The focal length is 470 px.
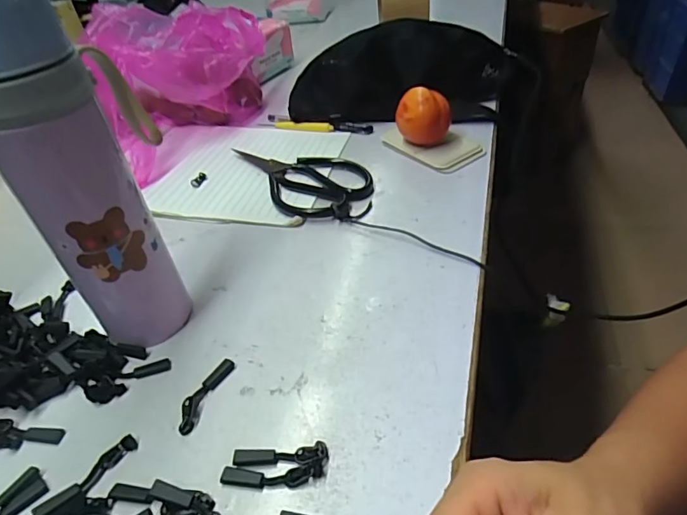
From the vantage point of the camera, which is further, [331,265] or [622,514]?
[331,265]

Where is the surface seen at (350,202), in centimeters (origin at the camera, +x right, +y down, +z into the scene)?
(0.6, -5.3, 45.3)

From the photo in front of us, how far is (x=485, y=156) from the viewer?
49.3 cm

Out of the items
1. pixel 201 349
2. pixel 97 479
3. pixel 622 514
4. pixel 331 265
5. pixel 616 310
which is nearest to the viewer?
pixel 622 514

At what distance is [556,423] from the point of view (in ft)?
3.641

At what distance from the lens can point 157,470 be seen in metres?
0.271

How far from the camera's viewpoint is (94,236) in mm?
278

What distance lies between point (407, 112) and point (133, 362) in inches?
13.53

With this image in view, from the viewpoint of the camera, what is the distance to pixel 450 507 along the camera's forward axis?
0.184 m

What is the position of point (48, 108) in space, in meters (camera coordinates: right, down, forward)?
(-0.150, -0.076, 0.238)

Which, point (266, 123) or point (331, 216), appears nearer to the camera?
point (331, 216)

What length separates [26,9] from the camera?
22.1cm

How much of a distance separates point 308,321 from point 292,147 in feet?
0.930

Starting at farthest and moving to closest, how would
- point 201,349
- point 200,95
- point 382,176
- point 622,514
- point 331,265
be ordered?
point 200,95 > point 382,176 > point 331,265 > point 201,349 > point 622,514

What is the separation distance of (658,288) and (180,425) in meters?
1.963

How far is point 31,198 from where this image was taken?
0.873 feet

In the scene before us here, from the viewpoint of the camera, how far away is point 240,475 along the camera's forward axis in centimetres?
26.1

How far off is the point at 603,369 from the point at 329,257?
3.433ft

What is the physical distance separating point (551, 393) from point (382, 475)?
3.426 feet

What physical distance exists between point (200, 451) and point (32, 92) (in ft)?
0.698

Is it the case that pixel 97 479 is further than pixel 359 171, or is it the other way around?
pixel 359 171

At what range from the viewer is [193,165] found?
53.4cm

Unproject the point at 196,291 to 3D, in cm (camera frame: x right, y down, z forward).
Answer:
(-12.0, 2.8, 38.3)
